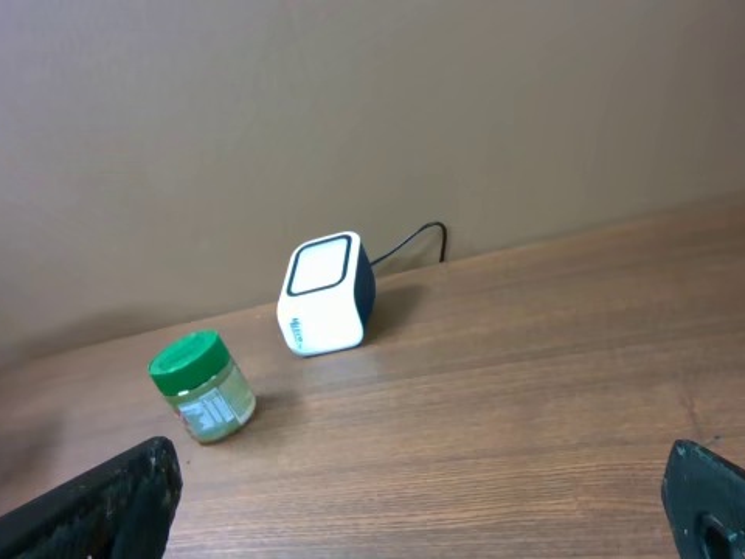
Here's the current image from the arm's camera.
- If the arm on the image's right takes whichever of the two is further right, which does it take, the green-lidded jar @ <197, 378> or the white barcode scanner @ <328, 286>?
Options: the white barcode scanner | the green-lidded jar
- the white barcode scanner
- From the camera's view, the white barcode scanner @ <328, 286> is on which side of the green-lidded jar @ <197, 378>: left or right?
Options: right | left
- right
